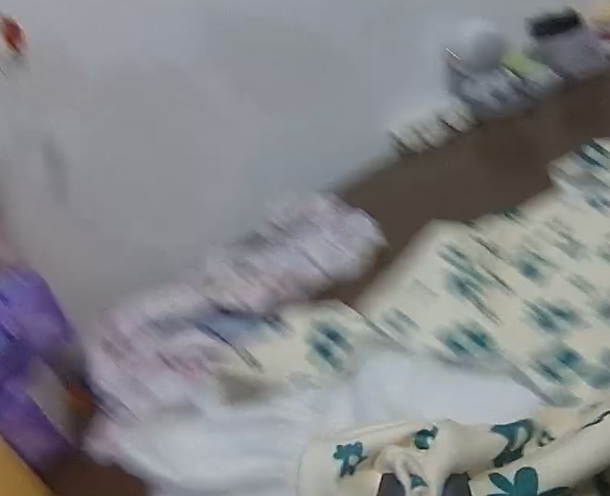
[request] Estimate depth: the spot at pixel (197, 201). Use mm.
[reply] Looks like 735 mm.
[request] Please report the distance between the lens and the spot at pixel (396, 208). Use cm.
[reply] Roughly 60.3 cm.
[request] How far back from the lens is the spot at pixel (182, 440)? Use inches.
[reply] Depth: 13.5 in.
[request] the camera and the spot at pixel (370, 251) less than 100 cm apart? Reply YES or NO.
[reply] YES
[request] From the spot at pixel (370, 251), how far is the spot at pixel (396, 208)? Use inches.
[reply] roughly 3.6 in
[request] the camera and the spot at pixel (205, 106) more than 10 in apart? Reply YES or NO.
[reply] YES
